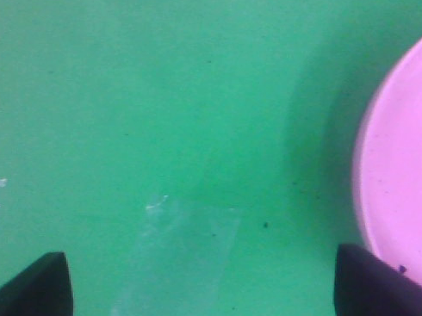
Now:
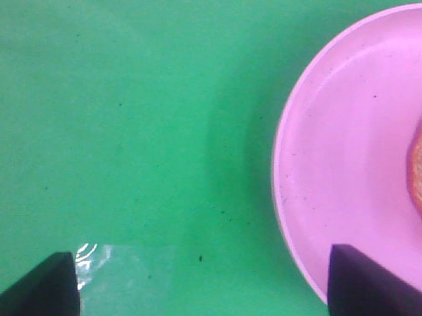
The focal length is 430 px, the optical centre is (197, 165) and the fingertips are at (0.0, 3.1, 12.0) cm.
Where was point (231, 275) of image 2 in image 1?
[293, 246]
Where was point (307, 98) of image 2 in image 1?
[401, 81]
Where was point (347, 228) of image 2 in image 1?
[416, 216]
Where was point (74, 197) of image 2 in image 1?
[152, 147]
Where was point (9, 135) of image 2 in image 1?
[99, 78]
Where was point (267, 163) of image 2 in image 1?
[346, 141]
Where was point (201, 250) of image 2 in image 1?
[267, 218]
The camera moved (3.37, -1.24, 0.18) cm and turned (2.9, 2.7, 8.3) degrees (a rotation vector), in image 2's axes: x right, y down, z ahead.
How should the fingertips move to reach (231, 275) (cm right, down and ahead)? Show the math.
Same point in image 1: (293, 246)
Lens distortion: small
With the camera's turn undone = (293, 246) rotated by (-2.9, -2.7, -8.3) degrees = (285, 254)
Disparity in x = 285 - 231 = 54 px
Pixels from centre = 285 - 197 = 88 px
Depth = (focal length * move right - pixels from centre * move ahead) / disparity = (430 * 3.37 - 88 * 0.18) / 54 = (1449.1 - 15.84) / 54 = 1433.26 / 54 = 26.5 cm
Right of the camera = (x - centre x) * depth / focal length = (231 - 197) * 26.5 / 430 = 2.1 cm
Down from the camera = (y - centre y) * depth / focal length = (275 - 165) * 26.5 / 430 = 6.8 cm
Offset = (right, down, depth) - fingertips = (2.1, 6.8, 26.5) - (0.0, 3.1, 12.0) = (2.1, 3.7, 14.5) cm
Between the fingers? no
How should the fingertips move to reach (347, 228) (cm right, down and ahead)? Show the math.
Same point in image 1: (416, 216)
Lens distortion: small
With the camera's turn undone = (416, 216) rotated by (-2.9, -2.7, -8.3) degrees = (399, 206)
Disparity in x = 399 - 347 = 52 px
Pixels from centre = 399 - 197 = 202 px
Depth = (focal length * move right - pixels from centre * move ahead) / disparity = (430 * 3.37 - 202 * 0.18) / 52 = (1449.1 - 36.36) / 52 = 1412.74 / 52 = 27.2 cm
Right of the camera = (x - centre x) * depth / focal length = (347 - 197) * 27.2 / 430 = 9.5 cm
Down from the camera = (y - centre y) * depth / focal length = (228 - 165) * 27.2 / 430 = 4.0 cm
Offset = (right, down, depth) - fingertips = (9.5, 4.0, 27.2) - (0.0, 3.1, 12.0) = (9.5, 0.9, 15.2) cm
Between the fingers? no
